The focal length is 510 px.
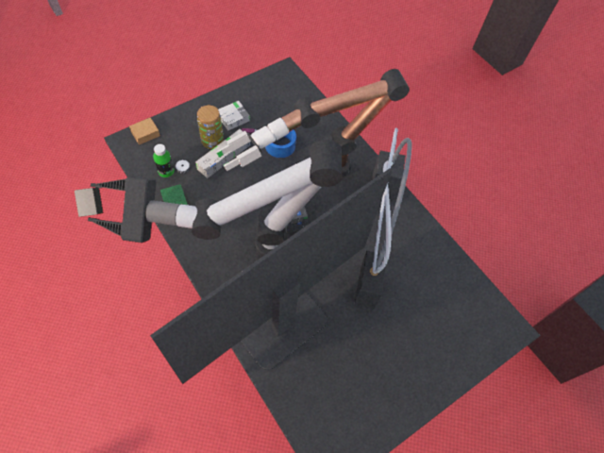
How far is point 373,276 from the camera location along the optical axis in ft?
4.31

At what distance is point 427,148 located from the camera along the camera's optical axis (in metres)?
2.82

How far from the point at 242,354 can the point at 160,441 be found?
0.97 metres

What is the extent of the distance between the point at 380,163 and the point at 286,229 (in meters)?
0.33

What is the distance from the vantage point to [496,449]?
2079 mm

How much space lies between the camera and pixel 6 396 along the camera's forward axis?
206.9 centimetres

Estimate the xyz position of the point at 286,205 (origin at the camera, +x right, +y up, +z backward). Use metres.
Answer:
(-0.037, 0.051, -1.229)

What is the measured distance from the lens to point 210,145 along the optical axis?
1.59m

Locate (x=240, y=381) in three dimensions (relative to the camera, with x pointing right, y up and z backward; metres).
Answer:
(-0.259, -0.652, -2.151)

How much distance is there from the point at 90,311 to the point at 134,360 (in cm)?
30.9

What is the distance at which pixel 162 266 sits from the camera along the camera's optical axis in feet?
7.83

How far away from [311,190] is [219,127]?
524 mm

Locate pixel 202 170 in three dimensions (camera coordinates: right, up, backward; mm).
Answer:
(-301, 170, -1548)

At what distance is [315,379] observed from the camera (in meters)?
1.28

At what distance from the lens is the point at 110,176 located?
8.580 feet

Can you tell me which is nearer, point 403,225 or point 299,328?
point 299,328

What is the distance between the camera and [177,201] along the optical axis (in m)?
1.48

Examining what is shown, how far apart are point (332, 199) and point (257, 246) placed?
0.945 ft

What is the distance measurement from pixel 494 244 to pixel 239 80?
1.53 metres
